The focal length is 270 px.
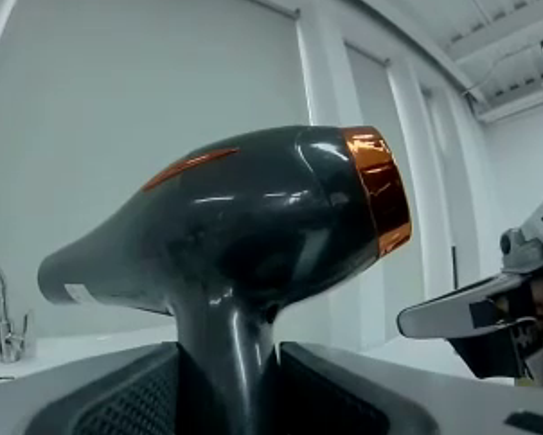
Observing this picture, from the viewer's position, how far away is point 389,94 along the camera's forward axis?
2.190 metres

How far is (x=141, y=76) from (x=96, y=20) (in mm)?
359

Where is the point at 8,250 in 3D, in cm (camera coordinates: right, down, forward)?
(-80.3, 11.0, 60.2)

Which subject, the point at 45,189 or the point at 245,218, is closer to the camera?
the point at 245,218

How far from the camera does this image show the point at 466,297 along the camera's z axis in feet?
0.604

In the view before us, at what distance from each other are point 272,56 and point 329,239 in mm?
1640

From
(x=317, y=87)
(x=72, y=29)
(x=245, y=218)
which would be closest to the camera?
(x=245, y=218)

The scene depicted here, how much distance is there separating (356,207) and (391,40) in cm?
265.3

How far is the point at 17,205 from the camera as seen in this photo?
25.06 inches

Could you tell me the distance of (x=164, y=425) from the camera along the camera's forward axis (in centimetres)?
8.3

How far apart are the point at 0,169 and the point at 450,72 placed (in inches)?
151.71

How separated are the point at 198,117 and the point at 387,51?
6.587 feet

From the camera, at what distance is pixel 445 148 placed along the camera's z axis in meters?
2.628

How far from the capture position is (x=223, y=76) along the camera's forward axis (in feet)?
3.987

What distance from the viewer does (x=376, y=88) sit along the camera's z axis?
2.074m

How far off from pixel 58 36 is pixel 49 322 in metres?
1.100

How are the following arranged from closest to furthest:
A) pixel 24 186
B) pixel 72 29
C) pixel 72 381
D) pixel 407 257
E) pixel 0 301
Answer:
pixel 72 381 < pixel 0 301 < pixel 24 186 < pixel 72 29 < pixel 407 257

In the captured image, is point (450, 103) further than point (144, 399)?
Yes

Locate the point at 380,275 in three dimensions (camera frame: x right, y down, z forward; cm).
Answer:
(56.6, 30.1, 137.9)

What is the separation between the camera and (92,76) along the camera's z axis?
838 mm

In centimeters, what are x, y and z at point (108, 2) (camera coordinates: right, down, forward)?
(-71.5, -100.8, 90.8)

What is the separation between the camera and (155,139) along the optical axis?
96.5 cm

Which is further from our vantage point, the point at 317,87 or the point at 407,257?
the point at 407,257
